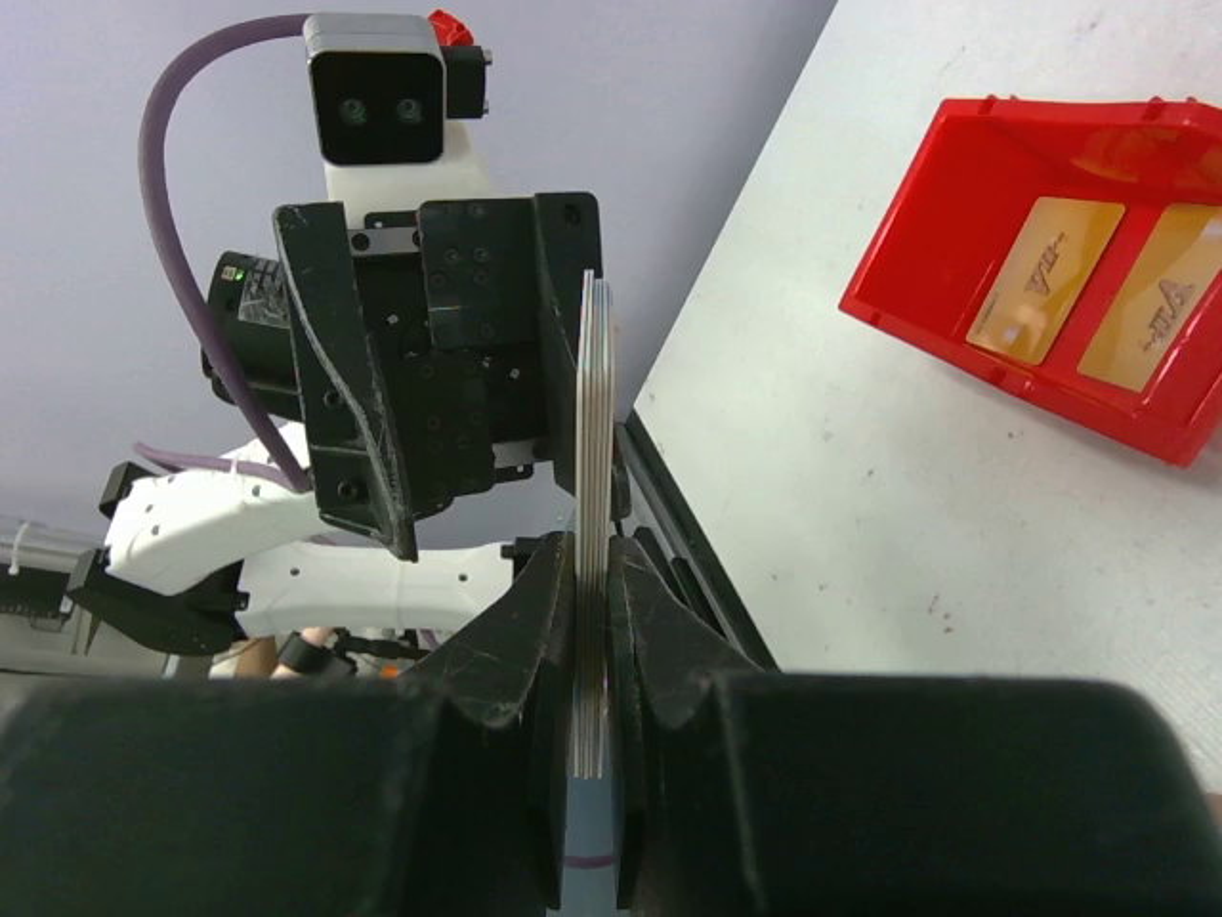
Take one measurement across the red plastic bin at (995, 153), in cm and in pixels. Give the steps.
True size: about 12.1 cm
Opposite edges: (1015, 396), (1143, 101)
Apparent size = sqrt((1143 - 1015)^2 + (396 - 101)^2) = 322 px
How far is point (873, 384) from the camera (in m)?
0.495
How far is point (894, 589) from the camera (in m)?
0.440
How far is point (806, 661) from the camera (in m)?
0.488
